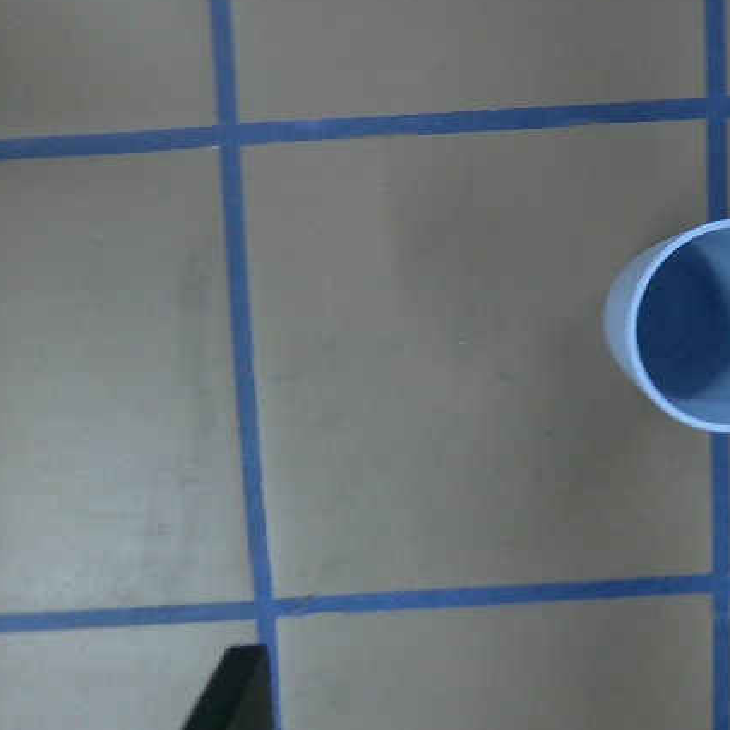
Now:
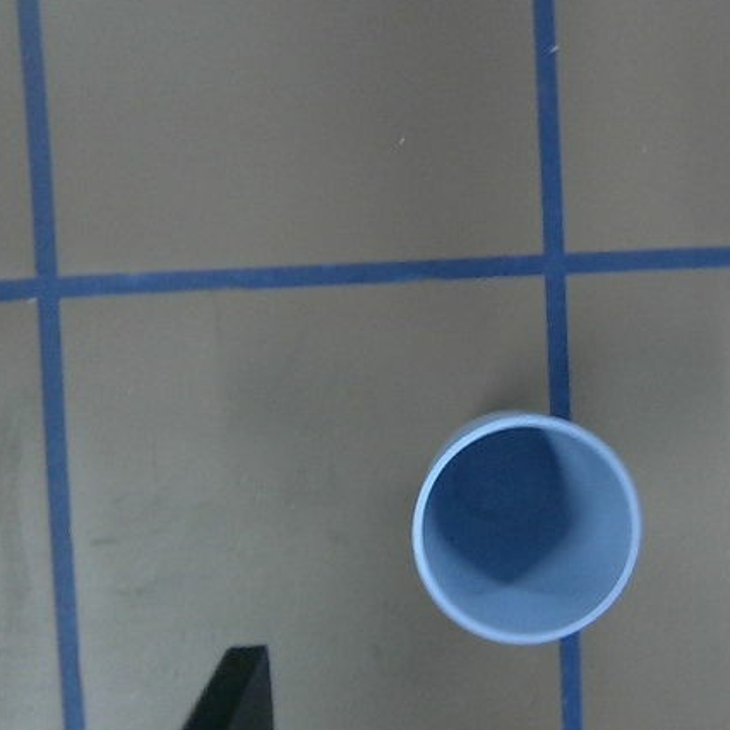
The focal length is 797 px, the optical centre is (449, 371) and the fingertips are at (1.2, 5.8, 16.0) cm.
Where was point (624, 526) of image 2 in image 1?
out of view
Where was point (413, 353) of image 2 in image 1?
[578, 195]
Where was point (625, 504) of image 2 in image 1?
out of view
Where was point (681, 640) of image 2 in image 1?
out of view
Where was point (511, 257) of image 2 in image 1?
[673, 101]
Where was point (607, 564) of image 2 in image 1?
out of view
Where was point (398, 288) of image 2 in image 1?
[563, 132]
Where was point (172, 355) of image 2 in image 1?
[347, 200]
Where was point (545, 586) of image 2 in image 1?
[728, 396]
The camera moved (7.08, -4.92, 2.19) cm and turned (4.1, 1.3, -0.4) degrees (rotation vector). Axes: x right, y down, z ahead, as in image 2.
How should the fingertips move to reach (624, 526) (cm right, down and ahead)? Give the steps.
Match in image 1: out of view, so can't triangulate
Depth ≈ 28.6 cm
Right of the camera = (x - centre x) * depth / focal length = (624 - 449) * 28.6 / 797 = 6.3 cm
Down from the camera = (y - centre y) * depth / focal length = (526 - 371) * 28.6 / 797 = 5.6 cm
Offset = (right, down, depth) - fingertips = (6.3, 5.6, 28.6) - (1.2, 5.8, 16.0) = (5.1, -0.2, 12.6) cm
Between the fingers? no
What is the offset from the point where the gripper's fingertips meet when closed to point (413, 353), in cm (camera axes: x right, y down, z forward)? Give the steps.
Match in image 1: (578, 195)
Lens distortion: small
Corrected for the turn = (578, 195) rotated by (-4.1, -1.3, 0.4) degrees = (559, 255)
Shift in x = 559 - 413 = 146 px
Pixels from centre = 559 - 449 = 110 px
Depth = (focal length * move right - pixels from centre * move ahead) / shift = (797 * 7.08 - 110 * 2.19) / 146 = (5642.76 - 240.9) / 146 = 5401.86 / 146 = 37.0 cm
Right of the camera = (x - centre x) * depth / focal length = (413 - 449) * 37.0 / 797 = -1.7 cm
Down from the camera = (y - centre y) * depth / focal length = (353 - 371) * 37.0 / 797 = -0.8 cm
Offset = (right, down, depth) - fingertips = (-1.7, -0.8, 37.0) - (1.2, 5.8, 16.0) = (-2.9, -6.6, 21.0) cm
Between the fingers? no
